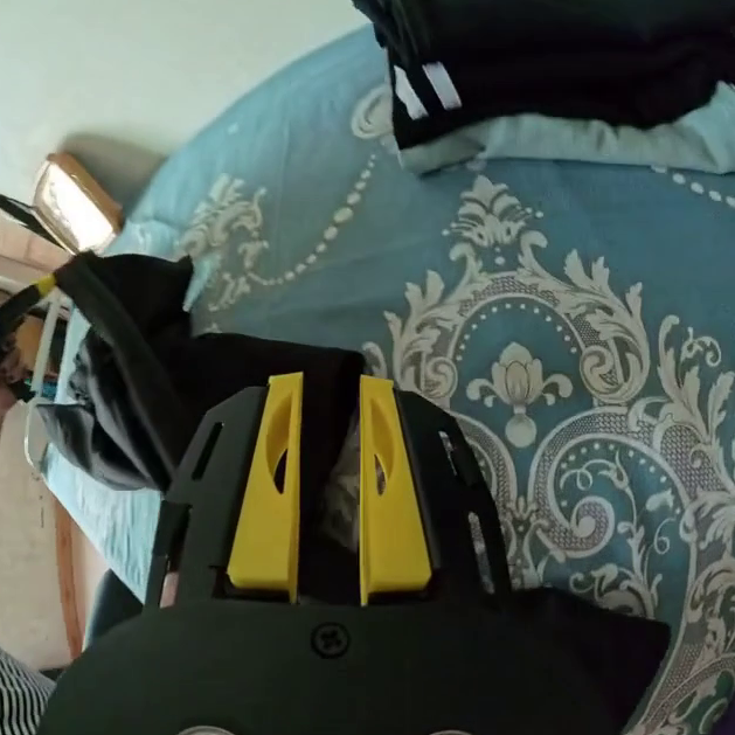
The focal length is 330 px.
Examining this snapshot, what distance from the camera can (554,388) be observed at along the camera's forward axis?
0.537 feet

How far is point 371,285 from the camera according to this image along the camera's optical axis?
0.241m

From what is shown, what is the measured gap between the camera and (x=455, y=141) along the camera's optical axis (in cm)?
20.3

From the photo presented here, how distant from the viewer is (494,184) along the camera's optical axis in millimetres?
208

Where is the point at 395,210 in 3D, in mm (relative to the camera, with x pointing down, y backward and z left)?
(-124, -245, -24)

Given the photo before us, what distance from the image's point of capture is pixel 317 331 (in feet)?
0.842

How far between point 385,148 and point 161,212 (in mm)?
515

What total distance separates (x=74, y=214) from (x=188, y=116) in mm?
515

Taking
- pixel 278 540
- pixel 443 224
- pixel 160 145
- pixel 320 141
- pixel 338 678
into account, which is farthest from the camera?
pixel 160 145

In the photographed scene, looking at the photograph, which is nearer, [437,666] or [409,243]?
[437,666]

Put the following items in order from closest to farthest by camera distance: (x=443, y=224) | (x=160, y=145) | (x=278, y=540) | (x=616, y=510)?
1. (x=278, y=540)
2. (x=616, y=510)
3. (x=443, y=224)
4. (x=160, y=145)

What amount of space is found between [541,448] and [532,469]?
0.012 meters

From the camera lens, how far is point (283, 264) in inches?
11.72

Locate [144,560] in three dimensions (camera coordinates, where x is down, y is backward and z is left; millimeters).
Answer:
(249, -314, 286)

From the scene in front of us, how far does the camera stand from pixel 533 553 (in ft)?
0.479

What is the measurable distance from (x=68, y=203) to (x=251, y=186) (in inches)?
31.78

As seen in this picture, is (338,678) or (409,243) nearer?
(338,678)

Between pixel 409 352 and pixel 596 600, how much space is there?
0.184 m

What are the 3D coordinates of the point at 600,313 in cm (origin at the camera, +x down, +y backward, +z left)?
(-3.1, -15.8, -13.1)

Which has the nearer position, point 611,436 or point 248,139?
point 611,436

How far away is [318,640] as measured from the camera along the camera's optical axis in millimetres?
42

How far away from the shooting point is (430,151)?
0.688 feet

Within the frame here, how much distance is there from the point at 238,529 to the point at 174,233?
1.844ft
